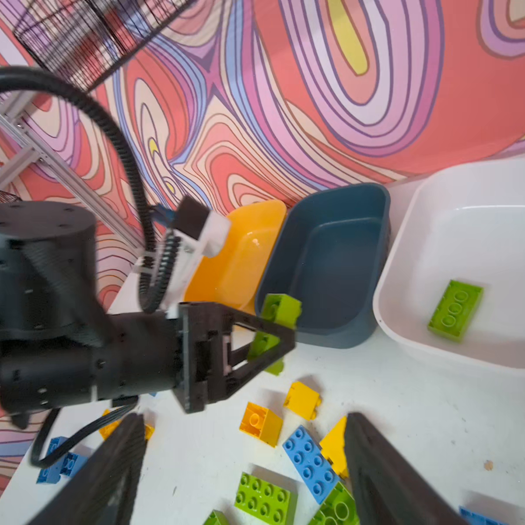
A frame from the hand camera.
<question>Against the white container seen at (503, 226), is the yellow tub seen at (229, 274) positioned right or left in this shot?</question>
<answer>left</answer>
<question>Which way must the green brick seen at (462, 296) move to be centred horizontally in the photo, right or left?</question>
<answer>left</answer>
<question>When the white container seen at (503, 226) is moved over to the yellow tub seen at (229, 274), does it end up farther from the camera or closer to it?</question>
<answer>farther</answer>
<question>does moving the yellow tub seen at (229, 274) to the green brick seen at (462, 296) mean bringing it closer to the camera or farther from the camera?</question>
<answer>closer</answer>
